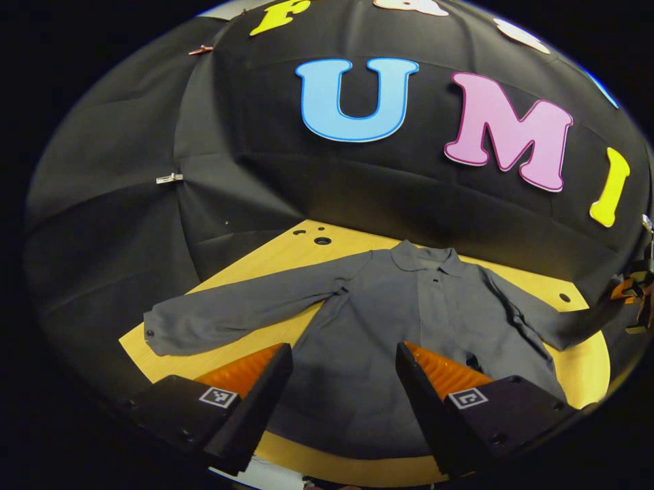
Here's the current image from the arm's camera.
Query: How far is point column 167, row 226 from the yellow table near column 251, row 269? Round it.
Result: 43 cm
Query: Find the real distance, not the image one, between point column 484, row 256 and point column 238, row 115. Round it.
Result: 98 cm
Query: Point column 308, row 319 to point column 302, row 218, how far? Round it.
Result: 53 cm
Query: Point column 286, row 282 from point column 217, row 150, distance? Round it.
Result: 62 cm
